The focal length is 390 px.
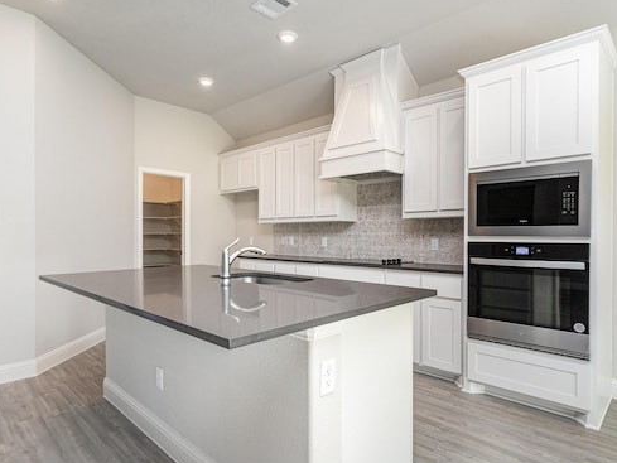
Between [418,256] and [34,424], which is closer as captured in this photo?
[34,424]

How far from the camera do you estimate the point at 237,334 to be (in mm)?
1057

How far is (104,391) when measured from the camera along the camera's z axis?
9.47 feet

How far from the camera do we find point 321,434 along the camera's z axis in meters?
1.40

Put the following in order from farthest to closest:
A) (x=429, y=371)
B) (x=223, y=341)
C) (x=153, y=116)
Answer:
(x=153, y=116), (x=429, y=371), (x=223, y=341)

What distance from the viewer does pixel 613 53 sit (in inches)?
104

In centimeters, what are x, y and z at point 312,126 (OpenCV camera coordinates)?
(5, -136, 516)

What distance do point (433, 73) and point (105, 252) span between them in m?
3.96

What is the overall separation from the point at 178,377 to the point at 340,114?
293 centimetres

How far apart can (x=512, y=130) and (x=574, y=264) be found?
974 mm

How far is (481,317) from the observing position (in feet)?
9.24

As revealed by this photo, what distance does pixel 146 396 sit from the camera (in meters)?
2.36

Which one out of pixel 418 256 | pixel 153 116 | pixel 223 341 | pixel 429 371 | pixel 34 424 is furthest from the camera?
pixel 153 116

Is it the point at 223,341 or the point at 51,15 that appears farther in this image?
the point at 51,15

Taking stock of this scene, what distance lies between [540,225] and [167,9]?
127 inches

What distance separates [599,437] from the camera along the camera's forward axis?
2224 mm

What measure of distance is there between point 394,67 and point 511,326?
8.20 ft

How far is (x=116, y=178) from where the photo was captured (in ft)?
15.5

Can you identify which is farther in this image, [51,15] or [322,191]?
[322,191]

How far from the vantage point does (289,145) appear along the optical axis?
4.96 metres

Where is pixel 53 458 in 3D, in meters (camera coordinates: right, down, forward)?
(-1.35, 1.20, 2.08)

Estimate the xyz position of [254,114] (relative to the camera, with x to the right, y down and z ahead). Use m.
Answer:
(-0.75, -1.62, 5.49)

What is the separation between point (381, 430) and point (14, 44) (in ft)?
12.9
